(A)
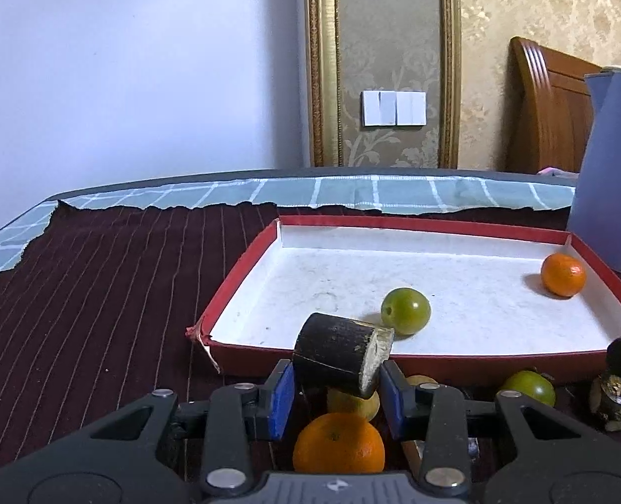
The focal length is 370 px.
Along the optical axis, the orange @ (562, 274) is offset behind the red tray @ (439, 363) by 3.2 inches.
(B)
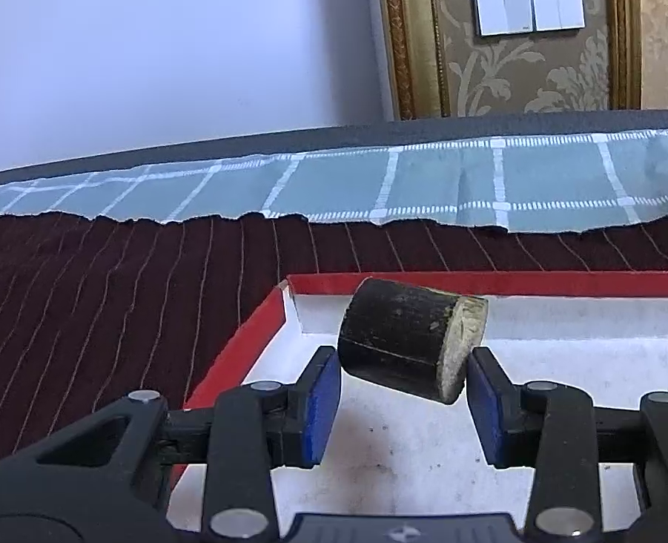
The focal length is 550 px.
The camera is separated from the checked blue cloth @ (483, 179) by 16.5 inches.
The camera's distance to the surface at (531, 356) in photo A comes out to 7.0 inches.
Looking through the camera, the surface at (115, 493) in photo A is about 1.9 inches away.
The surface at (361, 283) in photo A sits 12.6 inches from the camera.
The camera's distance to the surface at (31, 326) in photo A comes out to 11.2 inches.
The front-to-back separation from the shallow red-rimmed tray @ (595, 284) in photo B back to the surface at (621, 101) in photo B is 21.7 inches.
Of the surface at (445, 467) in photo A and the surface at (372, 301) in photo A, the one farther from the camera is the surface at (372, 301) in photo A.
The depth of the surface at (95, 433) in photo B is 3.5 inches.
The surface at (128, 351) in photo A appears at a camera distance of 10.0 inches.
